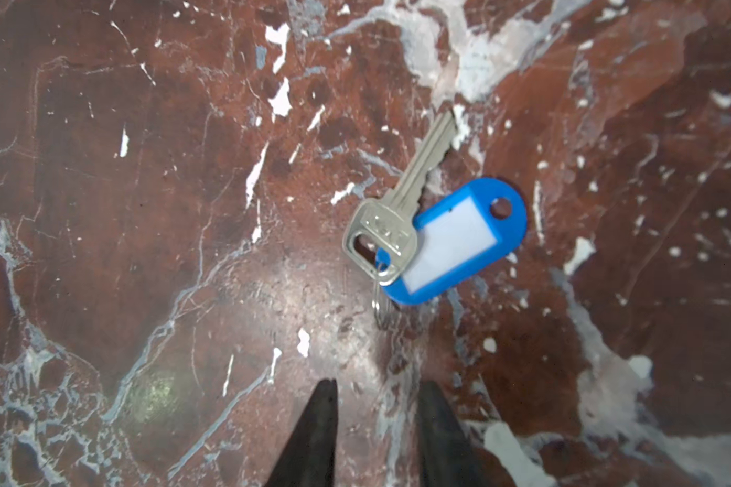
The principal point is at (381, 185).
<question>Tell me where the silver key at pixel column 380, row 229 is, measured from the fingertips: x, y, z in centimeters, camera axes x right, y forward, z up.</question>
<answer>(0.4, 1.9, 4.0)</answer>
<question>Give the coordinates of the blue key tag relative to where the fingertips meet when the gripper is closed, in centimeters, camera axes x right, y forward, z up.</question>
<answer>(3.0, 1.1, 4.1)</answer>
